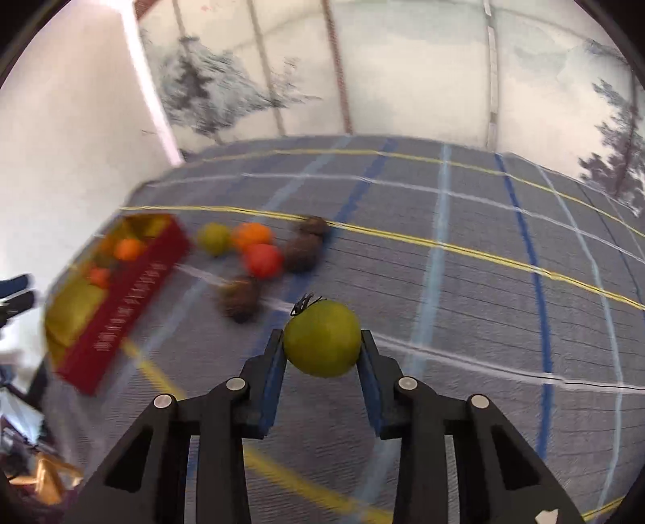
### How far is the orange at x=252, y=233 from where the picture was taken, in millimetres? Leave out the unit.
229

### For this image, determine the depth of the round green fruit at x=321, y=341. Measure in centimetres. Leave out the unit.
10.0

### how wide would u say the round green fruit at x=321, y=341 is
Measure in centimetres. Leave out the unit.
3.4

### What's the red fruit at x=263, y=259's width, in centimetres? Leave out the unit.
3.3

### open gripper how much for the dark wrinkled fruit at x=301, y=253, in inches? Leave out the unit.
1.3

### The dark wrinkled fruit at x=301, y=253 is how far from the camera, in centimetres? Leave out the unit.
20.4

